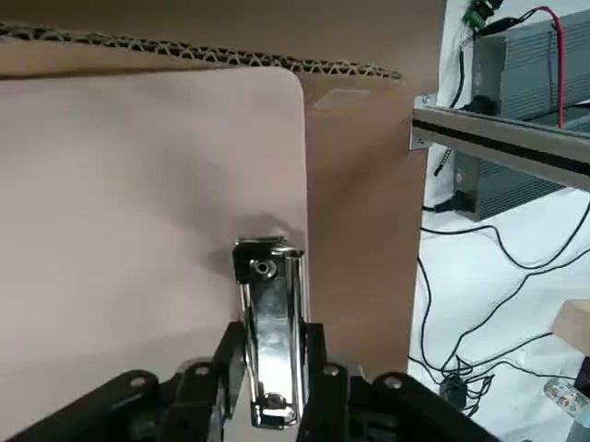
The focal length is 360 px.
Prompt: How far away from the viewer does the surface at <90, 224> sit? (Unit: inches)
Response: 5.4 inches.

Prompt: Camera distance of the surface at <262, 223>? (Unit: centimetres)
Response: 14.1 centimetres.

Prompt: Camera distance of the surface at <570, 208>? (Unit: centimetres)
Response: 71.3 centimetres.

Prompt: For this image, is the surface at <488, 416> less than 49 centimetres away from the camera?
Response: No.

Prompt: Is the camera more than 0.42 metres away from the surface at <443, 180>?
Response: Yes.

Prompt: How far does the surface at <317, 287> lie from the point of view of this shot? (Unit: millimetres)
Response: 572 millimetres.

